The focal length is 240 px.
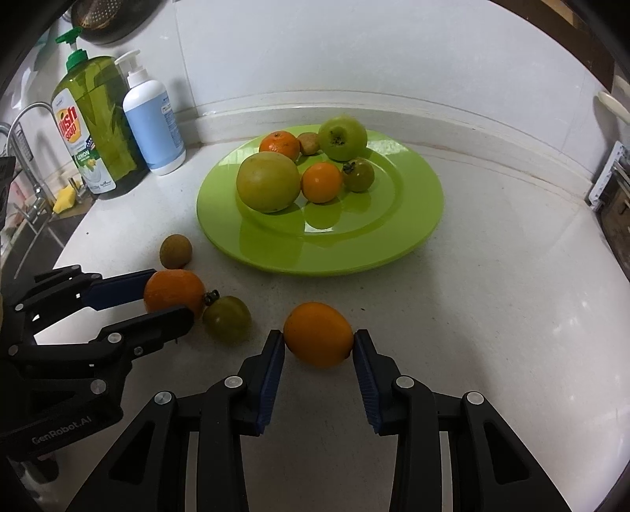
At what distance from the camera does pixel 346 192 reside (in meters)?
0.208

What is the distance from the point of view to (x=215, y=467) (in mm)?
41

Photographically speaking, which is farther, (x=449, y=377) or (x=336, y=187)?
(x=336, y=187)

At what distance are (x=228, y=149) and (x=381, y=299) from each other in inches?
11.12

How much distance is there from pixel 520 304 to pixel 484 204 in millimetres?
119

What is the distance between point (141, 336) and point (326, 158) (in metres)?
0.236

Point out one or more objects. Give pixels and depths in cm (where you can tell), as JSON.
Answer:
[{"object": "large orange", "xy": [173, 291], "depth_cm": 12.2}, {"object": "green plate", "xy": [413, 236], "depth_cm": 16.0}, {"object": "green dish soap bottle", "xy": [96, 122]}, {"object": "large yellow-green fruit", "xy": [268, 182], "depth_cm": 16.6}, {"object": "blue-and-white pump bottle", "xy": [153, 118], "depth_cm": 19.9}, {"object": "green apple", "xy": [342, 137], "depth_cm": 21.2}]

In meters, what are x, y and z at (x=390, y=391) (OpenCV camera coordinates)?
(0.025, 0.042, 0.075)

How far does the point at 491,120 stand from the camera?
229 mm

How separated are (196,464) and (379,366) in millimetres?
122

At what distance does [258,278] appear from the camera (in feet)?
0.552

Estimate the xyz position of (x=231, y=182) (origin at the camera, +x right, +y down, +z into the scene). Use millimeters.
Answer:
(-85, -87, 216)

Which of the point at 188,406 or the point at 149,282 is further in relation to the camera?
the point at 149,282

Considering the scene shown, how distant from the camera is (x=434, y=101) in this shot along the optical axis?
9.25 inches

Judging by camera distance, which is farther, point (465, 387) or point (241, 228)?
point (241, 228)

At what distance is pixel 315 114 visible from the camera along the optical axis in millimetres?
268

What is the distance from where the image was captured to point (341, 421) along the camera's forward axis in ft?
0.374

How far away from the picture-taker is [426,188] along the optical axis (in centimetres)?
19.3
